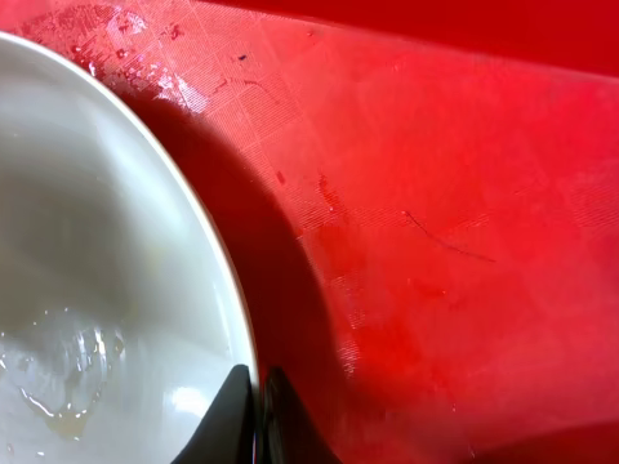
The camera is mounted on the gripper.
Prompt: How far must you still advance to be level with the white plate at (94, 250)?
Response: 3.1 centimetres

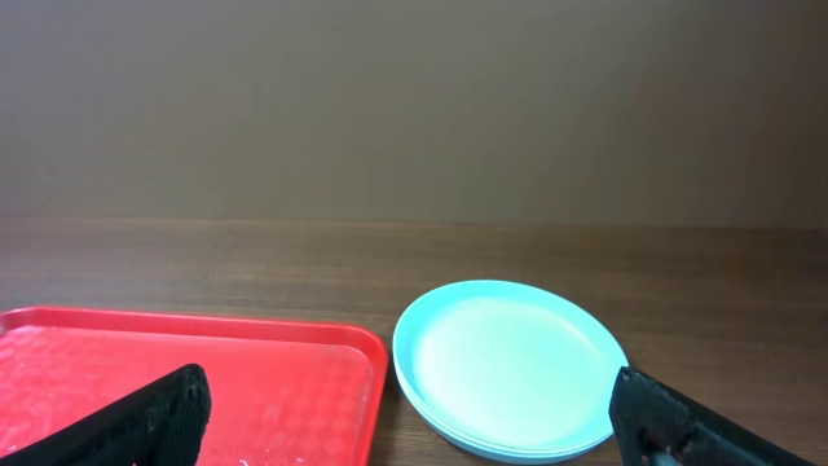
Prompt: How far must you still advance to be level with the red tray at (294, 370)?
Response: 20.3 centimetres

